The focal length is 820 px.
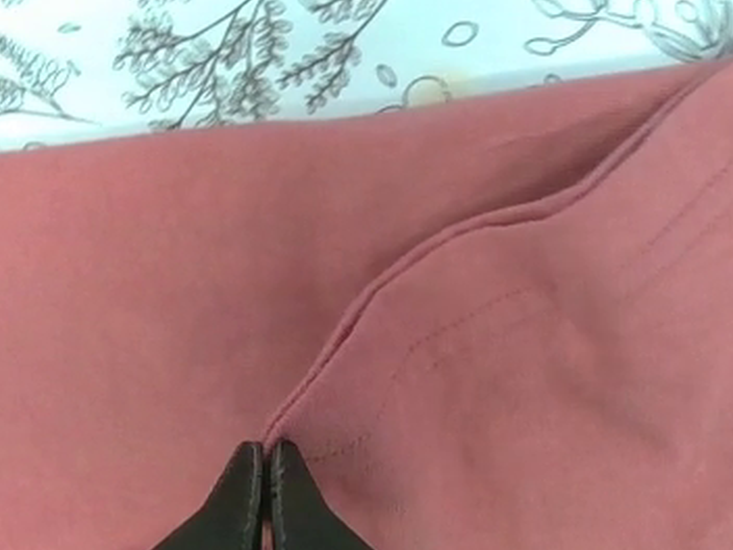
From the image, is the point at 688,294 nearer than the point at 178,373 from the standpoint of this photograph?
Yes

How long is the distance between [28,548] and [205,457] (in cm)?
5.5

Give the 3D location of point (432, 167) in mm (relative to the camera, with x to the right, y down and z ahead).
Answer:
(13, -21, 169)

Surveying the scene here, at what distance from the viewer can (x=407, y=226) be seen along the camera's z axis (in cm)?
17.2

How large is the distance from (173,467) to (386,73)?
0.101 metres

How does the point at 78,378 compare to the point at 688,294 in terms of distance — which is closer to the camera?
the point at 688,294

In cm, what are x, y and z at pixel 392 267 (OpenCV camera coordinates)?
(0.5, -0.1, 17.1)

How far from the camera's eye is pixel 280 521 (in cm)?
10.1

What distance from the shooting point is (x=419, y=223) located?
0.562 feet

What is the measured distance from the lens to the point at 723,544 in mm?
178

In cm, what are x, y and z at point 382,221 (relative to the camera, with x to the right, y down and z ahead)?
(0.3, -1.1, 17.2)

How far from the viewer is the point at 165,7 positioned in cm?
17.2

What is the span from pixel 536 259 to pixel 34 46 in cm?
11.5

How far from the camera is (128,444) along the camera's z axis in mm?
190

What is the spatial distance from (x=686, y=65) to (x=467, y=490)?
95 millimetres

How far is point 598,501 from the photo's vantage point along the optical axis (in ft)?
0.579

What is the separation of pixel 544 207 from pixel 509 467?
56 millimetres

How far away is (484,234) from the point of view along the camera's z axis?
0.538 ft

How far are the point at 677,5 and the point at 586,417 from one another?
0.268 ft

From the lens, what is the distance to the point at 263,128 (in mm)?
173
